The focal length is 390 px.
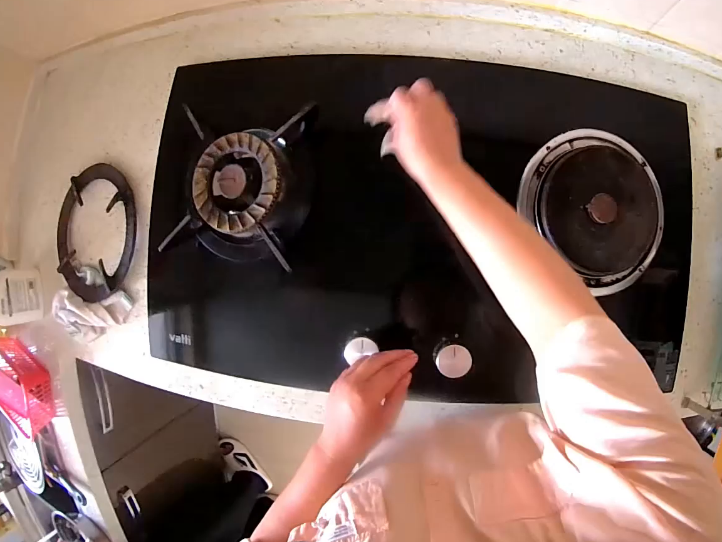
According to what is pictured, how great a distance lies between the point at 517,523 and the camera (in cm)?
20.9

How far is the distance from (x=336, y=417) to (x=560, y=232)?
32.9 centimetres

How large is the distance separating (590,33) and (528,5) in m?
0.10

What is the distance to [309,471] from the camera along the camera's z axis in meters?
0.36

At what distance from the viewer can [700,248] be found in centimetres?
40.7

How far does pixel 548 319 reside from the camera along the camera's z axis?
0.938 feet

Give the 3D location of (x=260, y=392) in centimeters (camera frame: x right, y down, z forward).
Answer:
(-14.7, 17.2, 51.9)

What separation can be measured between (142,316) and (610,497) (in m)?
0.62

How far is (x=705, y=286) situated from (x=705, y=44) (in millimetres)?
391

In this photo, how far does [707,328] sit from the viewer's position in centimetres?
41.2

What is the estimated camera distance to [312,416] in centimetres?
50.5

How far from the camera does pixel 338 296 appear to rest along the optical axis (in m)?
1.21

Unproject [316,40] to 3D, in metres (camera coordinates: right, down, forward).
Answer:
(-0.076, -0.323, 0.477)

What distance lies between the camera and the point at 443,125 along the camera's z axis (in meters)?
0.38

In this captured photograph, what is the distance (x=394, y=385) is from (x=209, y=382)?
314mm

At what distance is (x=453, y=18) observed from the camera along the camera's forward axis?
1.423 ft

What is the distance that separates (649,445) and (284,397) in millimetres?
452

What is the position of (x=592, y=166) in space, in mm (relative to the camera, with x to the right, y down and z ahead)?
(278, -125, 392)
